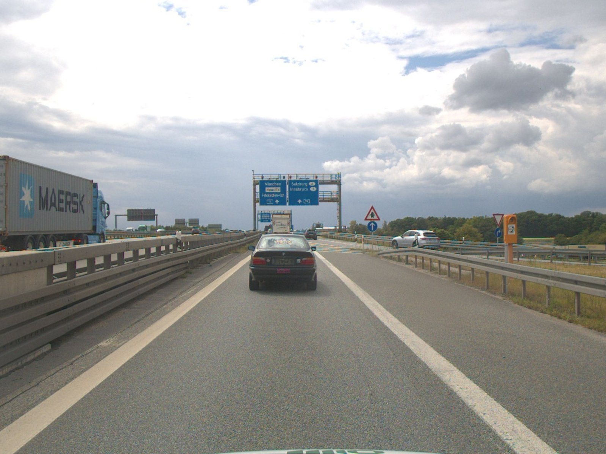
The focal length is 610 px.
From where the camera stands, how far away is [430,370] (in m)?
6.66

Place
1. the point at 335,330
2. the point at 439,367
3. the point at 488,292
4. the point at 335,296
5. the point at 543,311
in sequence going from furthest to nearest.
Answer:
the point at 488,292
the point at 335,296
the point at 543,311
the point at 335,330
the point at 439,367

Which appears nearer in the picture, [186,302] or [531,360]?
[531,360]

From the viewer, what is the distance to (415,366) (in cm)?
678

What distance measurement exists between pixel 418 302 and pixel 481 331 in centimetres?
370

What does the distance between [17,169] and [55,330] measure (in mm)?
18598

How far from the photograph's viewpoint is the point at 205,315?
35.2ft

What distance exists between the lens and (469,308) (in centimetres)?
1175

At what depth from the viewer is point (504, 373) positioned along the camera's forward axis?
6.48 meters

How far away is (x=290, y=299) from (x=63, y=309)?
5209 millimetres

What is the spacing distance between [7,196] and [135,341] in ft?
57.1

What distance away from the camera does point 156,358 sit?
7.11m

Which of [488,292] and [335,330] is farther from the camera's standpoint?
[488,292]

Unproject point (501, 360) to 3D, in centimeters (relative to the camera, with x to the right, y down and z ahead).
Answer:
(232, 149, 717)

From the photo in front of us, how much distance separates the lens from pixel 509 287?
15455mm

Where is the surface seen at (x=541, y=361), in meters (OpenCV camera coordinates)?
(2.77, 1.49, 7.10)

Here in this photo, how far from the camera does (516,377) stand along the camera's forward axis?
20.7 ft

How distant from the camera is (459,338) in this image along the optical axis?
8.57 m

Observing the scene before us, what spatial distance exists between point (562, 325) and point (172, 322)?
6.26 metres

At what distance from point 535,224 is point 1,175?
18.5 metres

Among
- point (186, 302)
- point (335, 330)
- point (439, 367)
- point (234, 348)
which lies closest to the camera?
point (439, 367)

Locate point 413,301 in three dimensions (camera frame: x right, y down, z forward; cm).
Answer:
(232, 149, 1279)

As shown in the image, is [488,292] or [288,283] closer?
[288,283]
